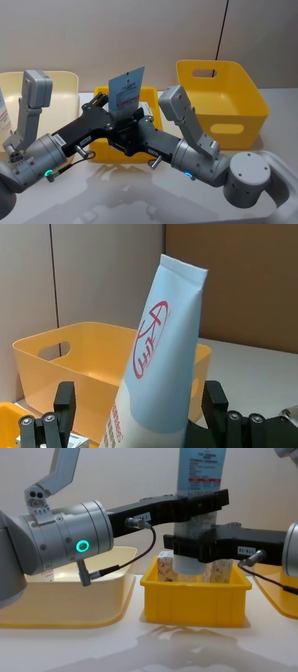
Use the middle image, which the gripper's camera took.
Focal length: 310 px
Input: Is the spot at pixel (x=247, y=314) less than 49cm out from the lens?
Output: nope
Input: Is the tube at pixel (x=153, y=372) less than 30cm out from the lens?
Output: yep
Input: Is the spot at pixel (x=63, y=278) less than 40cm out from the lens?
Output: nope
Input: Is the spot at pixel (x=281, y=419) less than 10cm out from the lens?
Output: nope
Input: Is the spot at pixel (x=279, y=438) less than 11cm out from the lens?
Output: nope
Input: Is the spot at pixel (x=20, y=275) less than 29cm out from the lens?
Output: nope
